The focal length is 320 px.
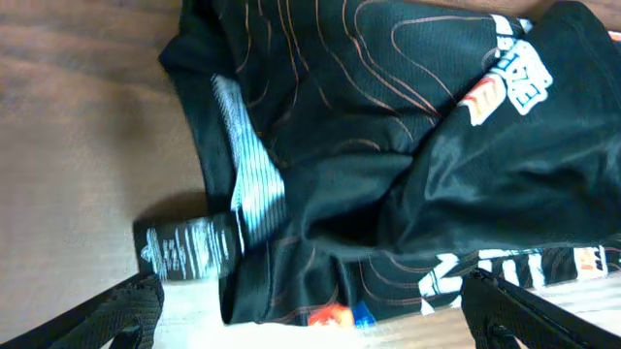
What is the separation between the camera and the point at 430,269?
190 millimetres

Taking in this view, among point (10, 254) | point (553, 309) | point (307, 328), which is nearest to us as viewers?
point (553, 309)

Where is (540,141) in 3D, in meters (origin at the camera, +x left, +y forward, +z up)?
(-0.133, 0.182, 0.020)

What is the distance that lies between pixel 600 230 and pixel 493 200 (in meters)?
0.074

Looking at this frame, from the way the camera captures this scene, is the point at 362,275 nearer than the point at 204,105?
No

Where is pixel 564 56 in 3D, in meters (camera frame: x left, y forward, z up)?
(-0.139, 0.173, 0.066)

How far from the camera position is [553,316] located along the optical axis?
0.064 metres

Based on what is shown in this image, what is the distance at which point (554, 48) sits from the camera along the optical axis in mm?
171

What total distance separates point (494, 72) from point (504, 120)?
0.026 m

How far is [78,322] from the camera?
63 millimetres

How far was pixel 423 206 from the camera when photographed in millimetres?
181

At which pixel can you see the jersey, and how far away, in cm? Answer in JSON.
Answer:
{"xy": [369, 165], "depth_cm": 14.8}

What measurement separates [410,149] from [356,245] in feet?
0.180

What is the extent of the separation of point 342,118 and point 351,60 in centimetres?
2.9

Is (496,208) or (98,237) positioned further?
(496,208)

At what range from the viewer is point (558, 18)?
172 millimetres

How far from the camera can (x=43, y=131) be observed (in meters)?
0.133

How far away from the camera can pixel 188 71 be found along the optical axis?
0.475 feet
